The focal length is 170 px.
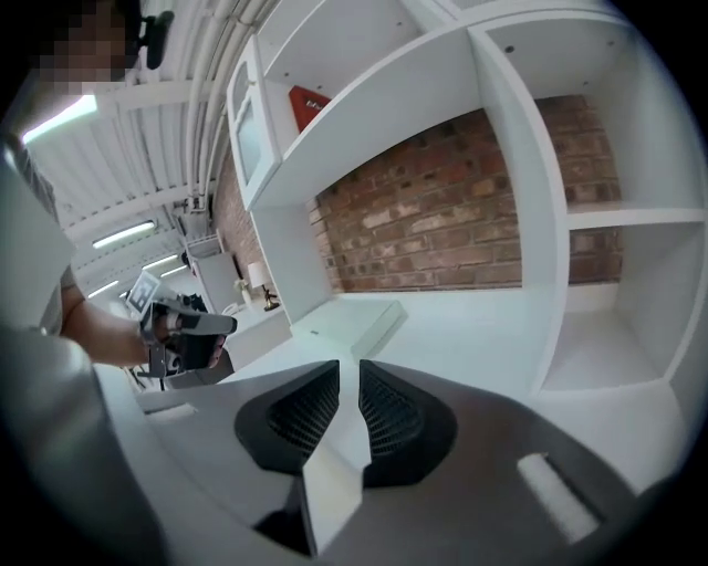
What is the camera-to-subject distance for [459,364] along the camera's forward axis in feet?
0.914

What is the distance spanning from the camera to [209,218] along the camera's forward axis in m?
2.730

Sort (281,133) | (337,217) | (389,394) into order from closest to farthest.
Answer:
(389,394) → (281,133) → (337,217)

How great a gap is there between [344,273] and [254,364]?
0.526m

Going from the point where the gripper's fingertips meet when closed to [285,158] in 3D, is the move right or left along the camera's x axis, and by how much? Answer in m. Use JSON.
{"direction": "left", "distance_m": 0.142}

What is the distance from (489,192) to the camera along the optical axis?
326 mm

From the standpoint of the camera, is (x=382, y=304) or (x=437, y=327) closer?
(x=437, y=327)

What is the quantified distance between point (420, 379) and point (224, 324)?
256mm

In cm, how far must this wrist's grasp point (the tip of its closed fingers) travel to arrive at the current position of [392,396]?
4.2

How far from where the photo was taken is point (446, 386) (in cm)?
6.7

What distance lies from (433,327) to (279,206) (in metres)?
0.690

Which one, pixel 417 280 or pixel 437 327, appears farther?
pixel 417 280

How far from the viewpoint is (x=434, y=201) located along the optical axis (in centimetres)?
42.7

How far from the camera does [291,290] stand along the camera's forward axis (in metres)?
0.625

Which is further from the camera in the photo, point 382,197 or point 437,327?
point 382,197

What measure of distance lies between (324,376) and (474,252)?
498mm

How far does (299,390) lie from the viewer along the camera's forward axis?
0.218ft

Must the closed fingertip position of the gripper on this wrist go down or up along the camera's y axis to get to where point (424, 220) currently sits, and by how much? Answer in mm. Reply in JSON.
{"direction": "up", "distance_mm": 234}

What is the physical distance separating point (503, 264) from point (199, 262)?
2830mm

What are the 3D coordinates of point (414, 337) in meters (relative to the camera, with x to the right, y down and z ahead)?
(0.163, 0.153, 0.412)

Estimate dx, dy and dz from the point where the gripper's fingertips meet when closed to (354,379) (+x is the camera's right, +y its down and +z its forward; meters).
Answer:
(0.011, 0.168, 0.229)

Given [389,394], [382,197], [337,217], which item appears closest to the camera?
[389,394]

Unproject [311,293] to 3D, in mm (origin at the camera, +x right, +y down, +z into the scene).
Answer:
(-173, 57, 689)

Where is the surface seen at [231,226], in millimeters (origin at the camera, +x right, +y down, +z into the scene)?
(-1566, -700, 1835)

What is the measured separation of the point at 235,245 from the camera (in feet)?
6.451

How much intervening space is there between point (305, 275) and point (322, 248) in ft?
0.684

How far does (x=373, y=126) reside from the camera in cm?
27.7
